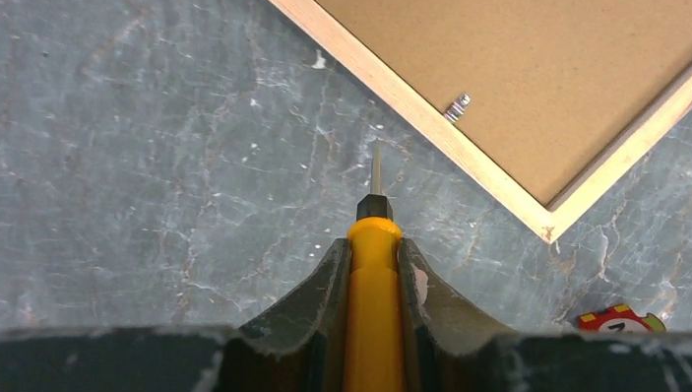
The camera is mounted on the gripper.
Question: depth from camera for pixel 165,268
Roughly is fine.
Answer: Maybe 30 cm.

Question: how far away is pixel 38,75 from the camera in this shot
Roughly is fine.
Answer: Approximately 26 cm.

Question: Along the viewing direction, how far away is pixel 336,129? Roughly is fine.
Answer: Depth: 26 cm.

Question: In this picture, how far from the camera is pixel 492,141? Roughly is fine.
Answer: 25 cm or so.

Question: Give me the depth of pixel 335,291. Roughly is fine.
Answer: 10 cm from the camera.

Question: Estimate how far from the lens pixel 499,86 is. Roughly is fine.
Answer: Around 24 cm.

